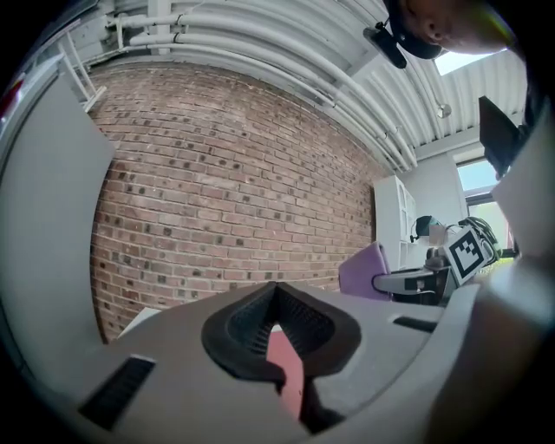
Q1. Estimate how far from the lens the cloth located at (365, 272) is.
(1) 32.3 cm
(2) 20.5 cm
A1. (2)

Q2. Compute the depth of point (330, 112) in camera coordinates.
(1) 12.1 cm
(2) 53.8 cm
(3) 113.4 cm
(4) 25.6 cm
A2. (3)

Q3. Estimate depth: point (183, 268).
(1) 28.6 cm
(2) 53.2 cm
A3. (2)

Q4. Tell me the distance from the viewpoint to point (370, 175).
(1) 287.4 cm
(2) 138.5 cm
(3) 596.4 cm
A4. (2)

